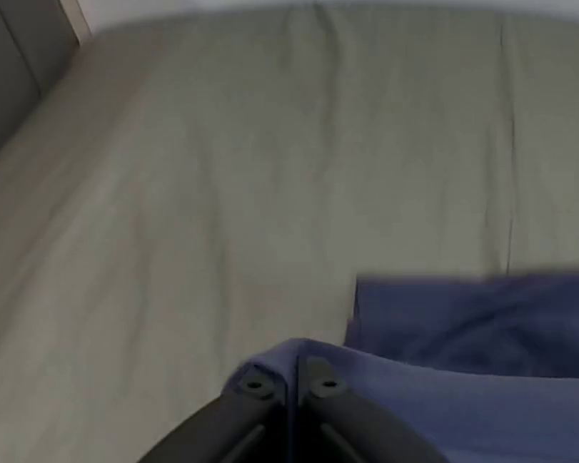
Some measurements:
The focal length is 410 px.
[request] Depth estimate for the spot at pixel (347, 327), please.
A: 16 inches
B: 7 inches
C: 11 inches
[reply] C
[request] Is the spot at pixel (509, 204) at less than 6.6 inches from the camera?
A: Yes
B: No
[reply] B
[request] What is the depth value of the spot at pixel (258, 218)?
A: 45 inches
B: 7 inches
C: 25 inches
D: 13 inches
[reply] D
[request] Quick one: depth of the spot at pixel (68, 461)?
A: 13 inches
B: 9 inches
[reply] B
